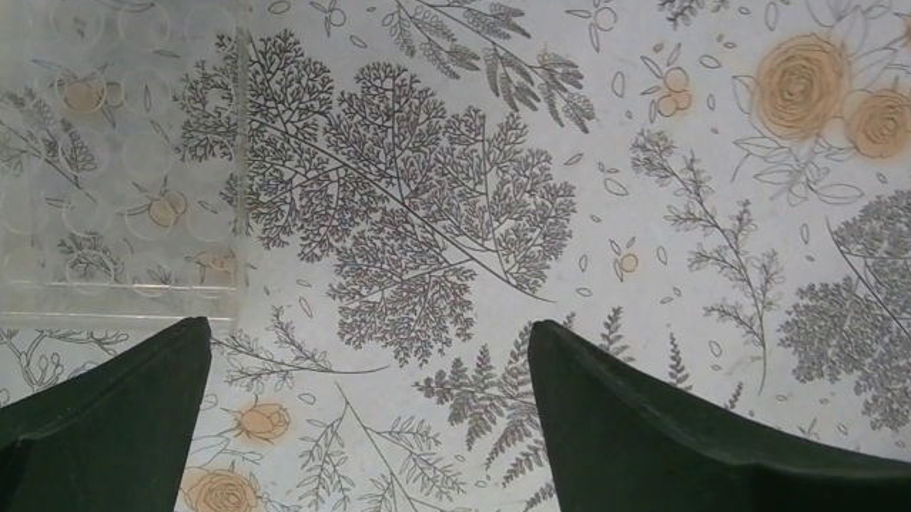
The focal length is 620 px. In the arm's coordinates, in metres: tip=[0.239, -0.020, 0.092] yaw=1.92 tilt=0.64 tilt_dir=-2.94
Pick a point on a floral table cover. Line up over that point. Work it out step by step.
Floral table cover: at (613, 113)
Going straight down, the gripper lands at: (348, 248)
Error right in the image: about 0.102 m
Error up in the image: about 0.051 m
Image right, in the arm's axes = (cos(yaw), sin(yaw)) = (cos(1.92), sin(1.92)) = (-0.342, 0.940)
Image up, in the arm's axes = (-sin(yaw), cos(yaw)) = (-0.940, -0.342)
Move = error right * image right + error up * image up = 0.102 * (-0.342, 0.940) + 0.051 * (-0.940, -0.342) = (-0.083, 0.078) m
Target = tip + move = (0.239, -0.020) + (-0.083, 0.078) = (0.156, 0.058) m
Distance to move = sqrt((-0.083)^2 + 0.078^2) = 0.114 m
Lined up to begin with (within 0.02 m)? 0.114 >= 0.02, so no
